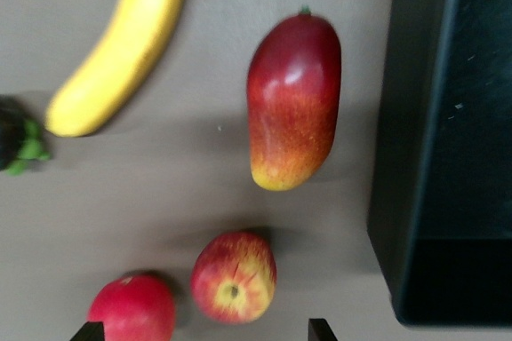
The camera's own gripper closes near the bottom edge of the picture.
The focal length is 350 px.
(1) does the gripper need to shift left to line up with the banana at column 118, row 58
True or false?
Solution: True.
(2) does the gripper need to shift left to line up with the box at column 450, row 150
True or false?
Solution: False.
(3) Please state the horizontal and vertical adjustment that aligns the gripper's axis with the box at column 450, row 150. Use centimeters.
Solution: The gripper should go 18.5 cm right and 9.0 cm up.
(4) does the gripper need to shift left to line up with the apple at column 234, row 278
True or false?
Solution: False.
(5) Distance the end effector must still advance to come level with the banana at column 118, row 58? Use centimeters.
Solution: Around 8.2 cm forward.
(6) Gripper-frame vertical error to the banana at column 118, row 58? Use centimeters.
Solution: Move 15.0 cm up.
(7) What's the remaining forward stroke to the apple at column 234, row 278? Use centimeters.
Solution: The apple at column 234, row 278: 9.6 cm.
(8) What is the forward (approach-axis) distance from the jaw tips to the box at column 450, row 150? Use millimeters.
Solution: 117 mm in the pointing direction.
